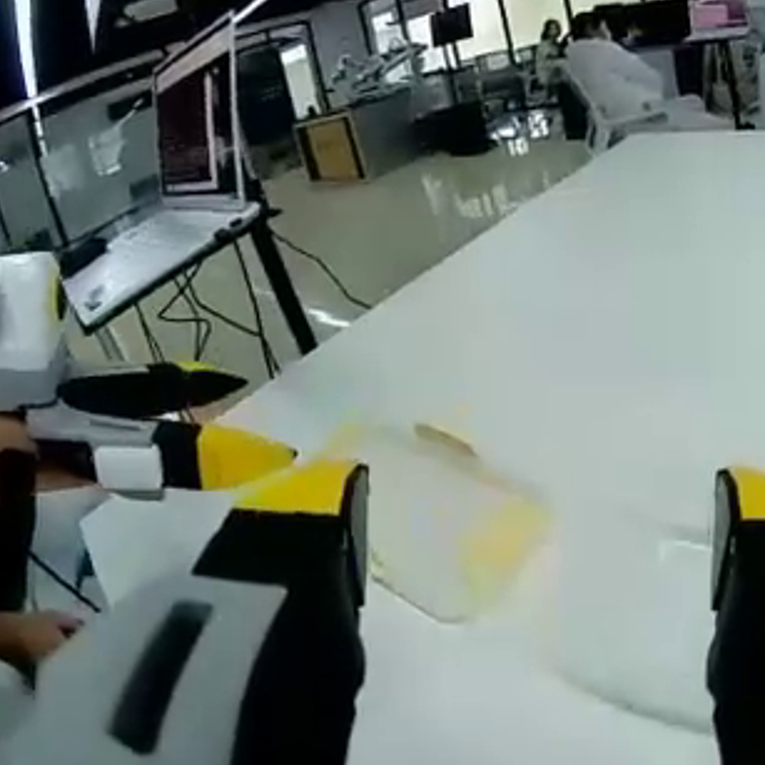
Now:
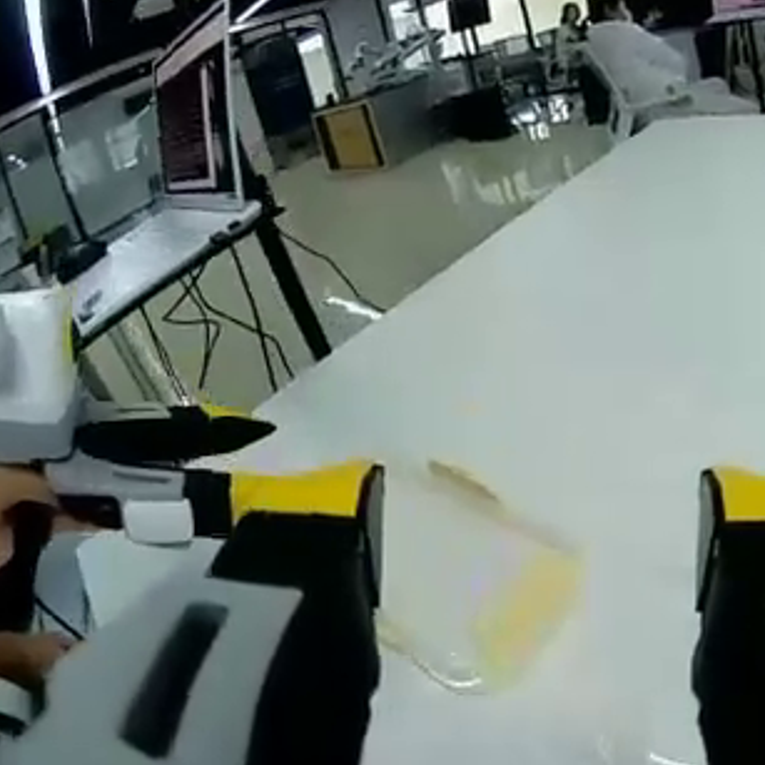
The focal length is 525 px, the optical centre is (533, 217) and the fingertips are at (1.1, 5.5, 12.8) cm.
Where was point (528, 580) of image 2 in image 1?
[505, 525]
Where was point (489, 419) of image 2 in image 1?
[470, 393]
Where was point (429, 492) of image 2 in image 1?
[415, 455]
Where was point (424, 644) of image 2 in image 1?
[411, 584]
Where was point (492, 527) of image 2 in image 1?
[474, 483]
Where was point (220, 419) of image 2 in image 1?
[196, 374]
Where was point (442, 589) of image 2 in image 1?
[427, 535]
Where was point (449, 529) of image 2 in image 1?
[434, 488]
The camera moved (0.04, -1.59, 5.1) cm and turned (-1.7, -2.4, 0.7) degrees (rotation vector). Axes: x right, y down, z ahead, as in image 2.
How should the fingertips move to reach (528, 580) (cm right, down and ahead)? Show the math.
Same point in image 1: (505, 525)
Lens distortion: too large to triangulate
Depth by eye: about 23.1 cm
Right of the camera: about -0.3 cm
Down from the camera: about 19.3 cm
Offset = (right, down, depth) - fingertips = (-0.3, 19.3, 23.1) - (1.1, 5.5, 12.8) = (-1.4, 13.8, 10.3) cm
Between the fingers? no
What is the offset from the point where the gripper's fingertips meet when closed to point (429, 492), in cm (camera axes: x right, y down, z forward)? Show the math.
Same point in image 1: (415, 455)
Lens distortion: too large to triangulate
Depth by eye: about 30.7 cm
Right of the camera: about -6.8 cm
Down from the camera: about 18.1 cm
Offset = (right, down, depth) - fingertips = (-6.8, 18.1, 30.7) - (1.1, 5.5, 12.8) = (-7.9, 12.6, 17.9) cm
Between the fingers? no
